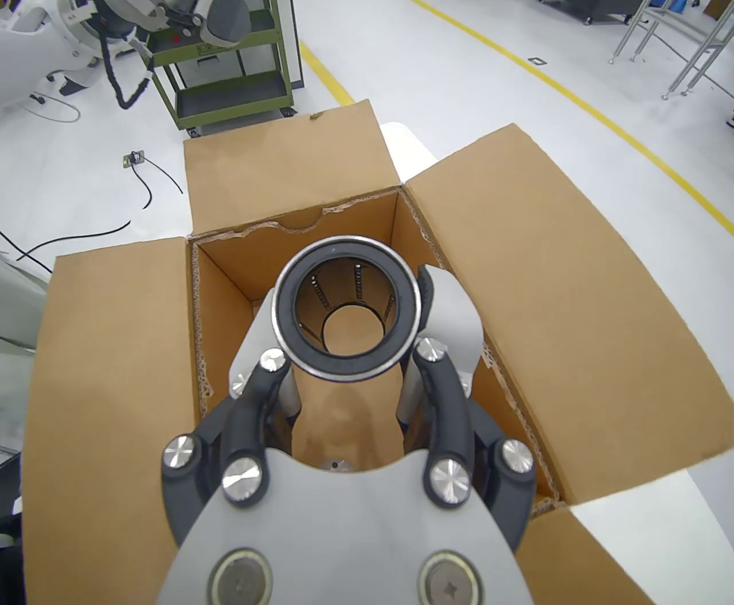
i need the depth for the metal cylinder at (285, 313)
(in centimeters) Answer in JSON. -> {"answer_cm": 9.3}
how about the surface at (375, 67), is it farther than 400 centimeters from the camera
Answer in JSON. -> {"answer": false}
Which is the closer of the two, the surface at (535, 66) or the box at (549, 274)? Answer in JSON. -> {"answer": "box at (549, 274)"}
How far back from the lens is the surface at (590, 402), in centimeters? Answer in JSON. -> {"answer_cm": 17.0}
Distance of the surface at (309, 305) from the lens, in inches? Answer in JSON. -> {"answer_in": 4.4}
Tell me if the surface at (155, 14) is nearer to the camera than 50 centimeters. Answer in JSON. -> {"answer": true}
